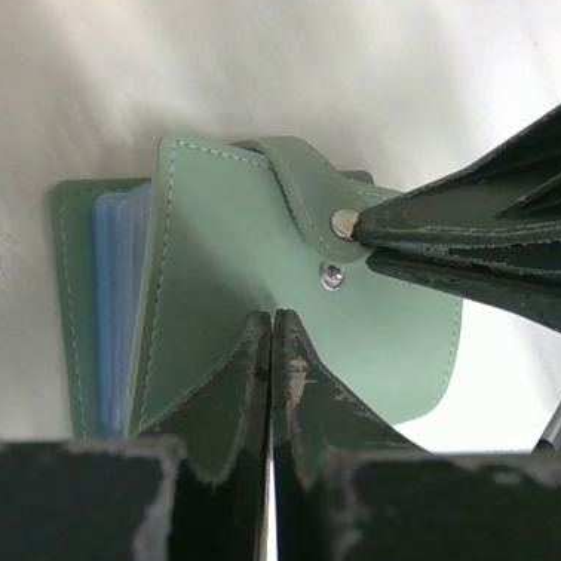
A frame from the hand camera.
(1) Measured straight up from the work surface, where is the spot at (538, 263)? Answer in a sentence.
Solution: Its height is 0.081 metres.
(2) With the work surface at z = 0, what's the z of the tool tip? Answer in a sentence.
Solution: The drop is 0.025 metres.
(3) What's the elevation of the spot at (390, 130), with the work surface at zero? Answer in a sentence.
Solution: Its height is 0.000 metres.
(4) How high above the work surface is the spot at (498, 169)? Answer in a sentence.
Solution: Its height is 0.060 metres.
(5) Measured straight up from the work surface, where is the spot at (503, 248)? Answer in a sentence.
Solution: It's 0.075 metres up.
